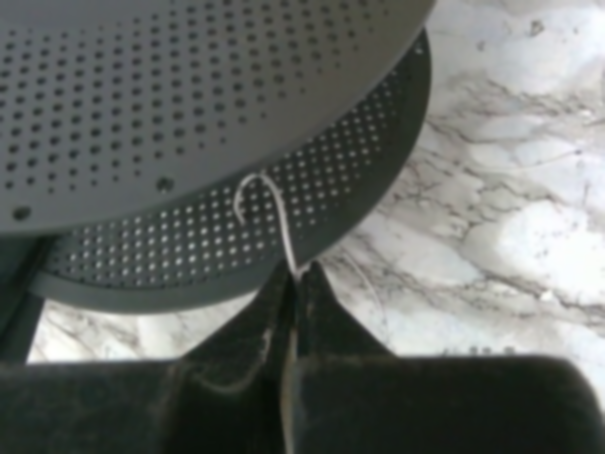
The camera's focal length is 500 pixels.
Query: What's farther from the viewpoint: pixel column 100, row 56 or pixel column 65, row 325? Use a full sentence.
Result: Ranking pixel column 100, row 56 and pixel column 65, row 325 by depth, the farther comes out as pixel column 65, row 325.
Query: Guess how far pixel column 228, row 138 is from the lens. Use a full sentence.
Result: The distance from the camera to pixel column 228, row 138 is 10.3 centimeters.
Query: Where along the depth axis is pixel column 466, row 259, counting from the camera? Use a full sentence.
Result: Relative to the camera, pixel column 466, row 259 sits at a depth of 26.4 centimeters.
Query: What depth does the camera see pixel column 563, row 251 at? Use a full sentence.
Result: The depth of pixel column 563, row 251 is 24.5 centimeters.
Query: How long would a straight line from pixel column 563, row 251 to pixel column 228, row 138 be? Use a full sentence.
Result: The direct distance between pixel column 563, row 251 and pixel column 228, row 138 works out to 20.7 centimeters.
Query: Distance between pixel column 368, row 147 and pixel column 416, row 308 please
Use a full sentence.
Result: The distance separating pixel column 368, row 147 and pixel column 416, row 308 is roughly 14.1 centimeters.
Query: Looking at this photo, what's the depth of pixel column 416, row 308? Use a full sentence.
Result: Measured from the camera, pixel column 416, row 308 is 28.1 centimeters away.
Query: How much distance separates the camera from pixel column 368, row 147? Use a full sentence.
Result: The camera sees pixel column 368, row 147 at a depth of 16.9 centimeters.
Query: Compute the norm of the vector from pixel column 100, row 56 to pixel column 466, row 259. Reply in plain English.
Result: Straight-line distance, pixel column 100, row 56 to pixel column 466, row 259: 20.8 centimeters.
